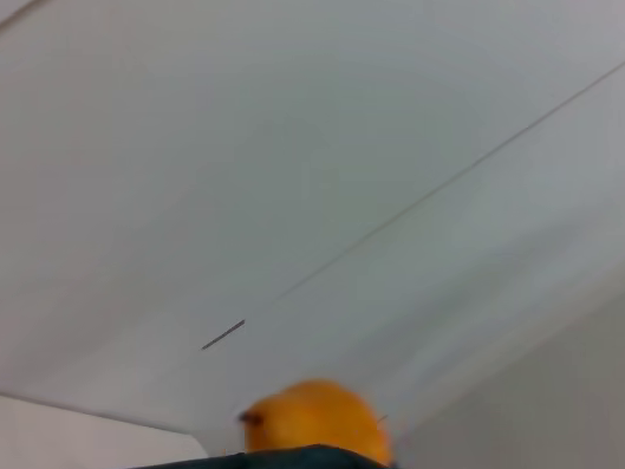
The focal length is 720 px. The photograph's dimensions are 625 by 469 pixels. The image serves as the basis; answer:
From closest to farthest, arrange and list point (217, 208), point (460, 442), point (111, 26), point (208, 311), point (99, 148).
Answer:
point (111, 26) < point (99, 148) < point (217, 208) < point (208, 311) < point (460, 442)

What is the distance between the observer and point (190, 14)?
1.081ft

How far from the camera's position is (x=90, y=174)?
383 mm

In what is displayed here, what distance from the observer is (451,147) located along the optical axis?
56.1 centimetres

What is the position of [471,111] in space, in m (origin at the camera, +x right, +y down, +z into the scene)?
(0.119, -0.092, 0.533)

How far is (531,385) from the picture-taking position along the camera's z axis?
4.979 ft

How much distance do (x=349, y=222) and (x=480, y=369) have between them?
0.898m

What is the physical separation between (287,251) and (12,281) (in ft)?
0.681

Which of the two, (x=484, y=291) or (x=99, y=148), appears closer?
(x=99, y=148)

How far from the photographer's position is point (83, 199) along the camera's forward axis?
39.6cm

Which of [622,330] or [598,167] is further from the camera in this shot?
[622,330]

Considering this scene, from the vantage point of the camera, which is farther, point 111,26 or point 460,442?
point 460,442

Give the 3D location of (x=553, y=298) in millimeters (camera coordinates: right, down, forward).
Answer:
(404, 107, 1204)

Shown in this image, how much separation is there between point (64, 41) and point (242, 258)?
0.838ft

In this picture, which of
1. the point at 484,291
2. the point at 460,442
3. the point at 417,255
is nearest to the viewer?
the point at 417,255

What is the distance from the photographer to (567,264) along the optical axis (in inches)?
41.52

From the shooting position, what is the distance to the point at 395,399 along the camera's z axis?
119.8 cm

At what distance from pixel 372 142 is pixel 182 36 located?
0.190 m

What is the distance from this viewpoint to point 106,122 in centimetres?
35.9

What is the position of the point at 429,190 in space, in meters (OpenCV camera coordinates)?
(0.099, -0.037, 0.603)

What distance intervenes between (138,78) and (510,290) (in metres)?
0.764

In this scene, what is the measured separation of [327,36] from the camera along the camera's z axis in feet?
1.267

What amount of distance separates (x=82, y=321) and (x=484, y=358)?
96.2 cm
